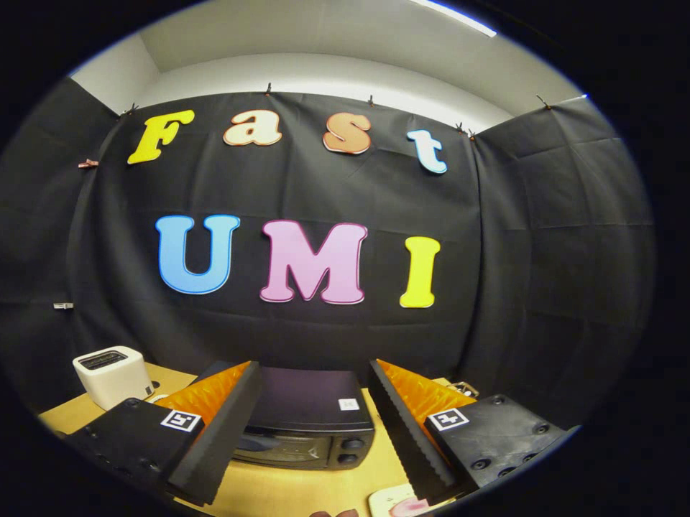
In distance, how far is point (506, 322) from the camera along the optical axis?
2.618 feet

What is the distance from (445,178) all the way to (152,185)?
1224 mm

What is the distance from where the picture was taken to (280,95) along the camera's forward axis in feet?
2.581

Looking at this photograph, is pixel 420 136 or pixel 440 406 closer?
pixel 440 406

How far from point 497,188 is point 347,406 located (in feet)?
3.760

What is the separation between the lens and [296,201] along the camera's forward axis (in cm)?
76.7

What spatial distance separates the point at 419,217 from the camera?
2.871ft

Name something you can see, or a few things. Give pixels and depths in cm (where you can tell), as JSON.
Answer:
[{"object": "tabletop", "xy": [293, 492]}, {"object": "closed toaster oven", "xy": [307, 424], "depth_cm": 25.1}]

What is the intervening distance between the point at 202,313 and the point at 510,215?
4.279ft

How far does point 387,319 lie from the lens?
2.627ft

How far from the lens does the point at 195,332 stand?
2.097ft

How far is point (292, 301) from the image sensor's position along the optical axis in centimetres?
73.0

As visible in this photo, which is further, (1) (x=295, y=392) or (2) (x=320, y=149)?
(2) (x=320, y=149)

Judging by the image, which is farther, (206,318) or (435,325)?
(435,325)

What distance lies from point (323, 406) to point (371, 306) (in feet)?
1.656

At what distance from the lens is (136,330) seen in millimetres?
562

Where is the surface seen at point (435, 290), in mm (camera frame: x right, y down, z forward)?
(353, 137, 862)

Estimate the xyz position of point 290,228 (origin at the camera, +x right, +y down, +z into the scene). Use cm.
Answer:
(-17.5, -11.3, 74.7)
